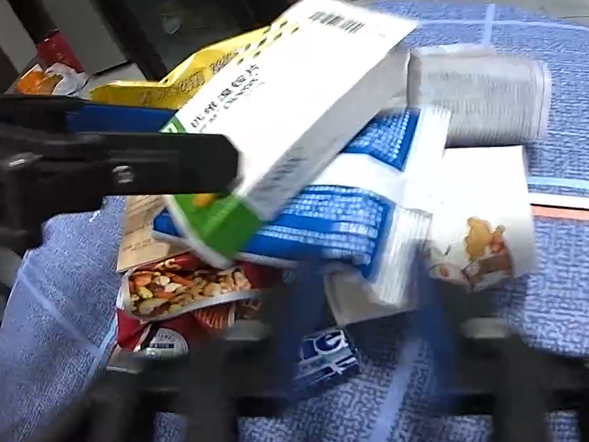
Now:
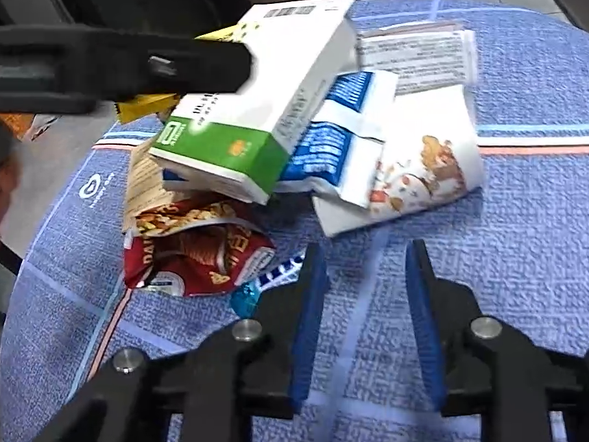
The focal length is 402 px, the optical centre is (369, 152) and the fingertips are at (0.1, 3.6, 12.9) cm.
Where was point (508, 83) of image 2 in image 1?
[577, 124]
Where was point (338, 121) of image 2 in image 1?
[374, 187]
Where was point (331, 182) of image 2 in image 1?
[364, 275]
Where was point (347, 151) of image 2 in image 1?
[384, 230]
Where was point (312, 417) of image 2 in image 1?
out of view
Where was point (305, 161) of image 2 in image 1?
[331, 242]
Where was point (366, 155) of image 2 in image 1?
[407, 235]
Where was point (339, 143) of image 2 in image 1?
[376, 220]
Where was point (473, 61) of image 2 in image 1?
[545, 102]
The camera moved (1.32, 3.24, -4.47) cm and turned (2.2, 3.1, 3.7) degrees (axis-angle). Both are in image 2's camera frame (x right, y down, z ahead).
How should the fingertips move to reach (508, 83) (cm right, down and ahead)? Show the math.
Same point in image 1: (577, 124)
Lens distortion: large, but it mostly cancels out here
Without the rotation = (577, 124) rotated by (-2.2, -3.1, -3.7) degrees = (548, 128)
Disparity in y = 128 - 83 = 45 px
Pixels from centre = 128 - 152 = -24 px
Depth = (focal length * move down - pixels from centre * move ahead) / disparity = (402 * 3.24 - (-24) * (-4.47)) / 45 = (1302.48 - 107.28) / 45 = 1195.2 / 45 = 26.6 cm
Right of the camera ~ 9.7 cm
Down from the camera ~ -4.8 cm
From the fingertips = (right, down, depth) - fingertips = (9.7, -4.8, 26.6) - (0.1, 3.6, 12.9) = (9.6, -8.4, 13.7) cm
Between the fingers? no
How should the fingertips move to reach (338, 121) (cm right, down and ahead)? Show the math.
Same point in image 1: (374, 187)
Lens distortion: small
Without the rotation = (374, 187) rotated by (-2.2, -3.1, -3.7) degrees = (355, 203)
Disparity in y = 203 - 121 = 82 px
Pixels from centre = 203 - 152 = 51 px
Depth = (focal length * move down - pixels from centre * move ahead) / disparity = (402 * 3.24 - 51 * (-4.47)) / 82 = (1302.48 - (-227.97)) / 82 = 1530.45 / 82 = 18.7 cm
Right of the camera = (x - centre x) * depth / focal length = (338 - 369) * 18.7 / 402 = -1.4 cm
Down from the camera = (y - centre y) * depth / focal length = (121 - 152) * 18.7 / 402 = -1.4 cm
From the fingertips = (right, down, depth) - fingertips = (-1.4, -1.4, 18.7) - (0.1, 3.6, 12.9) = (-1.5, -5.0, 5.8) cm
Between the fingers? no
